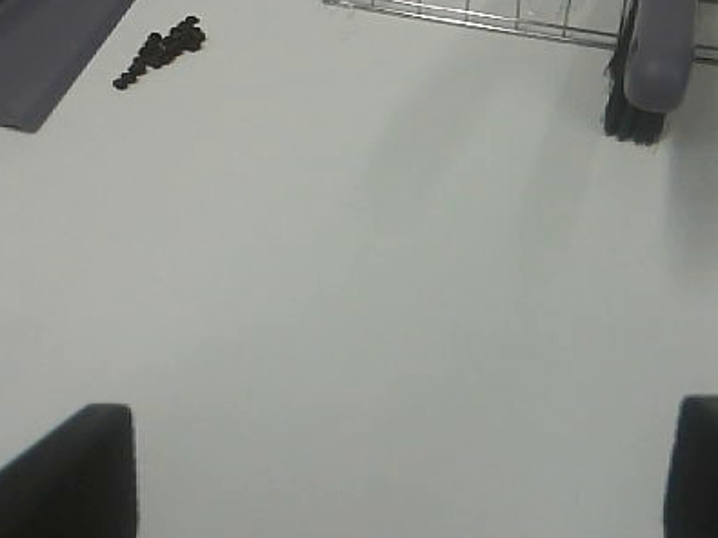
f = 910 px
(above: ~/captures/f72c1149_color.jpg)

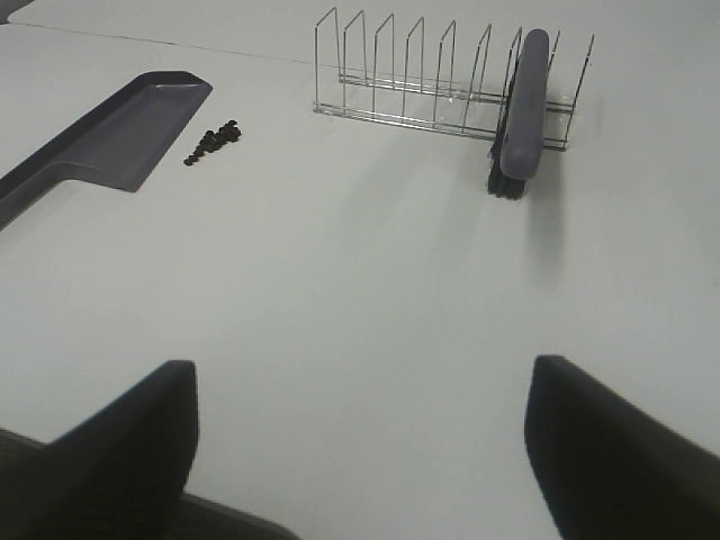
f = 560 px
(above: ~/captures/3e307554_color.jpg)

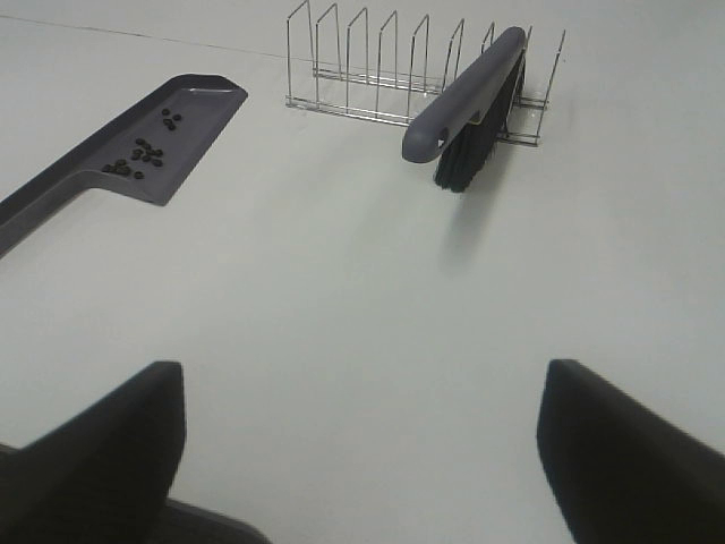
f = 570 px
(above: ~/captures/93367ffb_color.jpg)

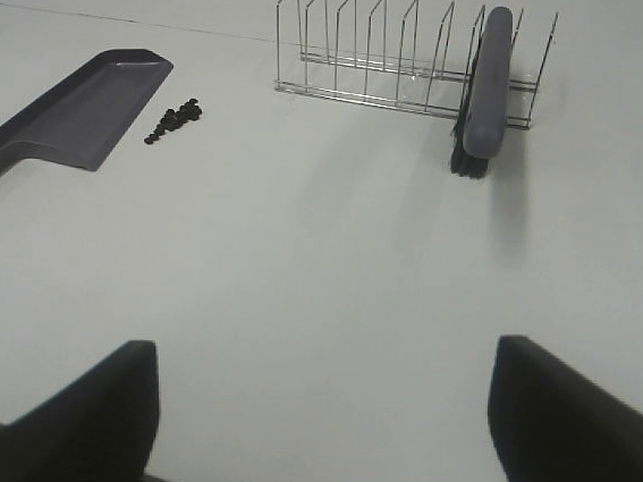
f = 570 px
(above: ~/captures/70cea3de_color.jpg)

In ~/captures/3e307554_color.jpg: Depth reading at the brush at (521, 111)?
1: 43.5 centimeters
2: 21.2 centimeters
1
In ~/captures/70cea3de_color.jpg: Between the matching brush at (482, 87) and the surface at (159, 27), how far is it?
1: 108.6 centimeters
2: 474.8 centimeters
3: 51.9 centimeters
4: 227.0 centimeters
3
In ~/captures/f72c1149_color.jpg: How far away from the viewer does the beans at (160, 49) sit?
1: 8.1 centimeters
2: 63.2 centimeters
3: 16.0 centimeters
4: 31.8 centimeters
2
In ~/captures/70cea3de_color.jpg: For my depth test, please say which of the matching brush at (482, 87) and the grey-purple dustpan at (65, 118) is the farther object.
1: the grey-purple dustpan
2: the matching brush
1
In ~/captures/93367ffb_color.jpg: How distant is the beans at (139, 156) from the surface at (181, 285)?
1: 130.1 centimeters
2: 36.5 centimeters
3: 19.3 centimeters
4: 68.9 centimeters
3
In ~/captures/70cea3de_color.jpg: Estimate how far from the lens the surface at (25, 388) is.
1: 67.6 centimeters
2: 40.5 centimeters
2
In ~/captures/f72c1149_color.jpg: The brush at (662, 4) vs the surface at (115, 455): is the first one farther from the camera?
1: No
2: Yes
2
